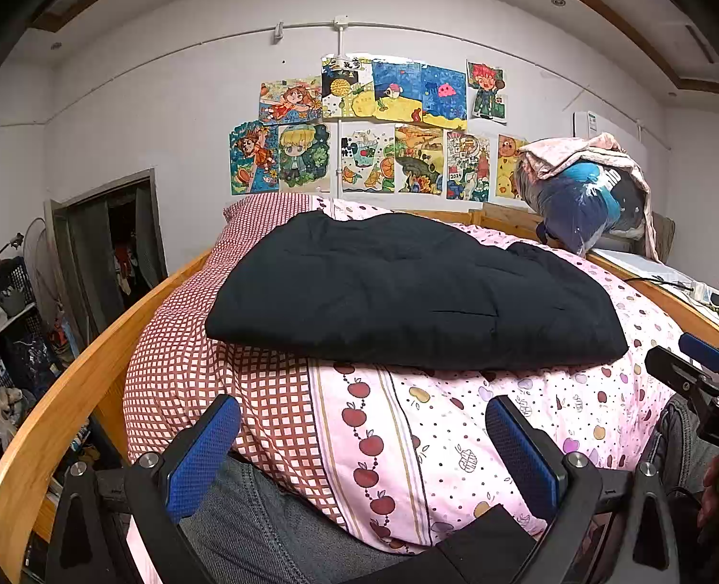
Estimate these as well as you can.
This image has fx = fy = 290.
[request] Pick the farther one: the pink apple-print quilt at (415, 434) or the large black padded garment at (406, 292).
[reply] the large black padded garment
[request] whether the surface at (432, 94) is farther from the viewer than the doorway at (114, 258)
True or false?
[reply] false
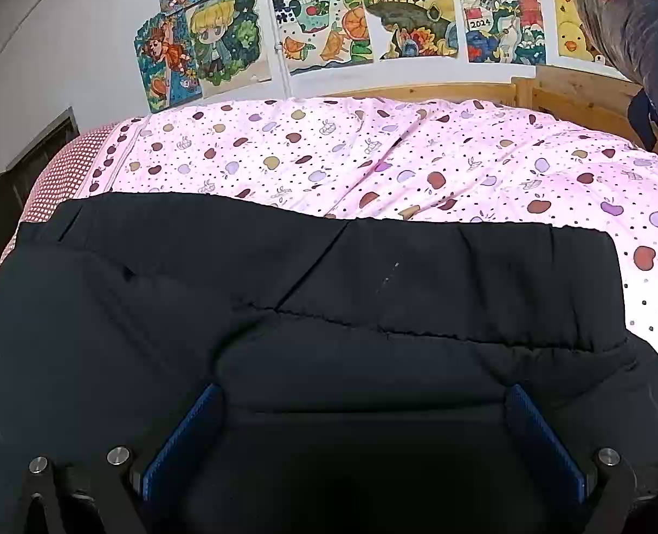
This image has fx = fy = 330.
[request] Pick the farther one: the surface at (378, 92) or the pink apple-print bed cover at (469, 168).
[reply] the surface at (378, 92)
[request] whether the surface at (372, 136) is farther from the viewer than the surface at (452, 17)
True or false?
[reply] false
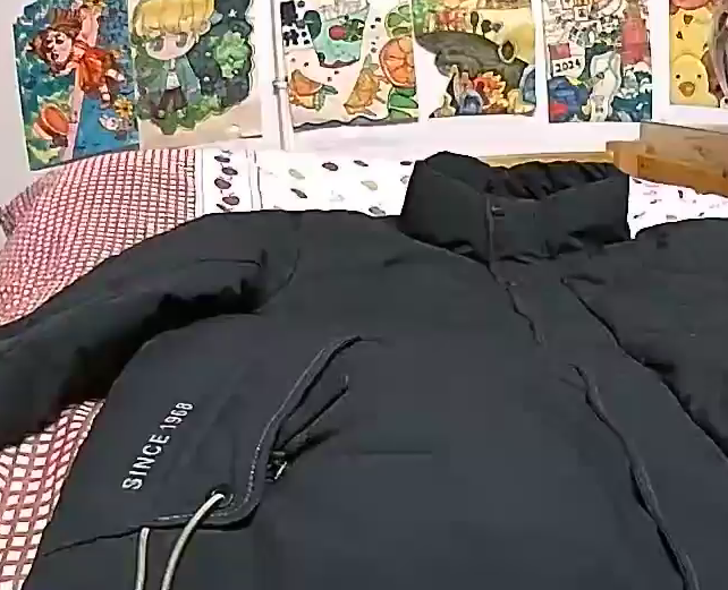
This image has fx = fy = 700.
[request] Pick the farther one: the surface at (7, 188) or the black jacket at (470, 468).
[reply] the surface at (7, 188)
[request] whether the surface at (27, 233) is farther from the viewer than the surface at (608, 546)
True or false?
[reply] true
